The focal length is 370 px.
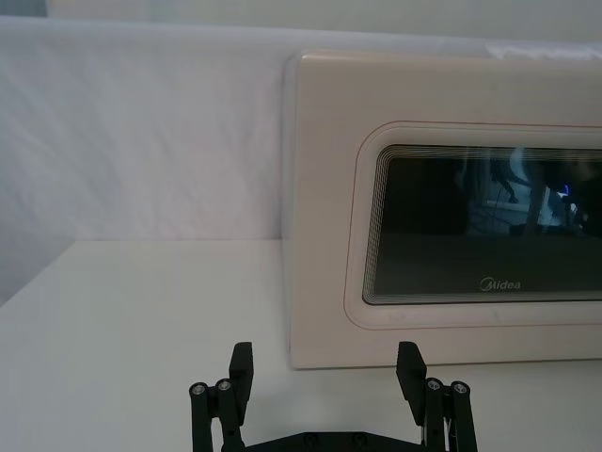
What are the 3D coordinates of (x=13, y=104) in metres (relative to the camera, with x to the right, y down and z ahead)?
(-0.371, -0.155, 0.471)

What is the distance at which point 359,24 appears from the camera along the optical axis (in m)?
0.570

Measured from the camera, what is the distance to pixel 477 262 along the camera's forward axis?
28.3 centimetres

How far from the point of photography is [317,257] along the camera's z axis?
266 mm

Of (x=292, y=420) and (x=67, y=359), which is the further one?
(x=67, y=359)

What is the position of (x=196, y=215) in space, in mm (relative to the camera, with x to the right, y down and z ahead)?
(-160, -16, 551)

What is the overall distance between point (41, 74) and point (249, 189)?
0.969 feet

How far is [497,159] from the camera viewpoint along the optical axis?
0.251m

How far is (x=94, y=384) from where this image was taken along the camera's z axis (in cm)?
29.7

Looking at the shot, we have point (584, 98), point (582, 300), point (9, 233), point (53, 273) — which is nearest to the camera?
point (584, 98)

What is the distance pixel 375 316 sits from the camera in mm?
291

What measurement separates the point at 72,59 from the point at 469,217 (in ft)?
1.614

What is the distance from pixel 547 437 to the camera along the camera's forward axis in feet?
0.852

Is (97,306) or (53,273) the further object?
(53,273)

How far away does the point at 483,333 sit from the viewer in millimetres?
306

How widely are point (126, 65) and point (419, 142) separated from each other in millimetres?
404

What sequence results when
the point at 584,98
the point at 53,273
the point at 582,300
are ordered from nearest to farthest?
the point at 584,98
the point at 582,300
the point at 53,273

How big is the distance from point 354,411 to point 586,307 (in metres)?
0.211

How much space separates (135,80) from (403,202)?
0.396 metres

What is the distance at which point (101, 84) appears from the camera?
18.60 inches

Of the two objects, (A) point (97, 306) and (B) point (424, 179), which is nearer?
(B) point (424, 179)

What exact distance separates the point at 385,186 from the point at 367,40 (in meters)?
0.329

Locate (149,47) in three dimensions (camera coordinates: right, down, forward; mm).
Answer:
(-194, -223, 462)
